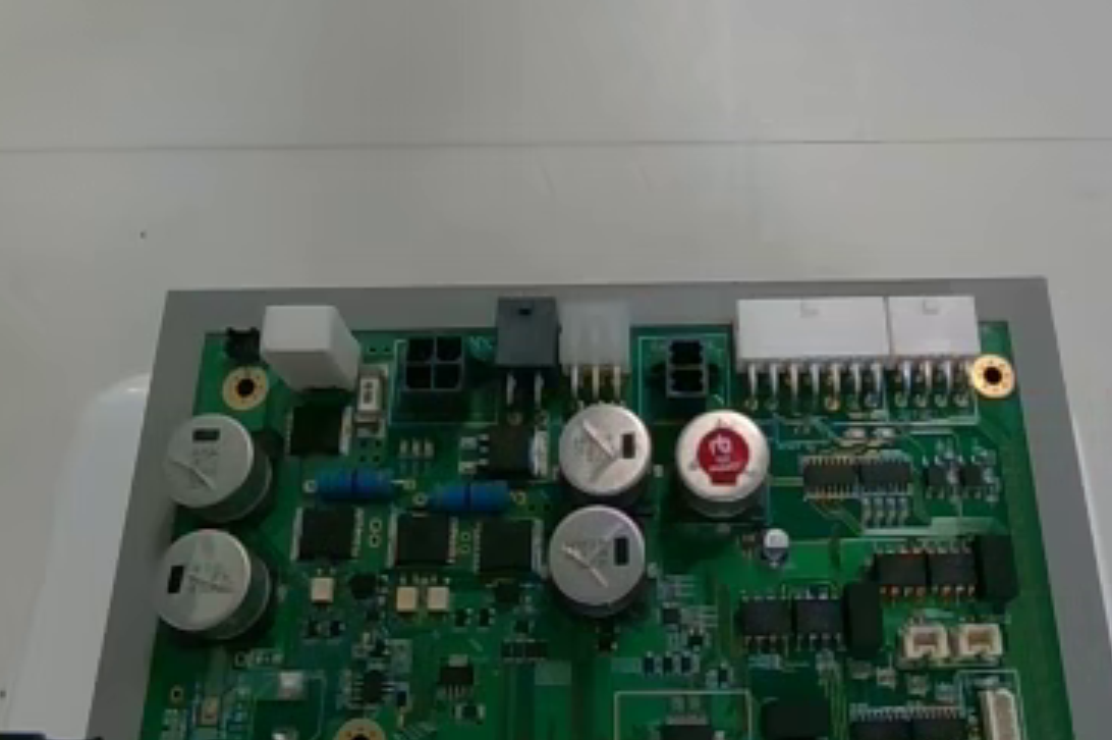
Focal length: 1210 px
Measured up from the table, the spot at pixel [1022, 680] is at 138 millimeters.
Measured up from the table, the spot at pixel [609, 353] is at 146 millimeters.
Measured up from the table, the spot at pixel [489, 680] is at 136 millimeters.
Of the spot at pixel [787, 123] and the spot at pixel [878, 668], the spot at pixel [787, 123] is lower.
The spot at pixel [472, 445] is 138 millimeters above the table.
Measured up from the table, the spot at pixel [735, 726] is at 136 millimeters.
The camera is 380 millimeters above the table.
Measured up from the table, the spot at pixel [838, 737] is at 137 millimeters.
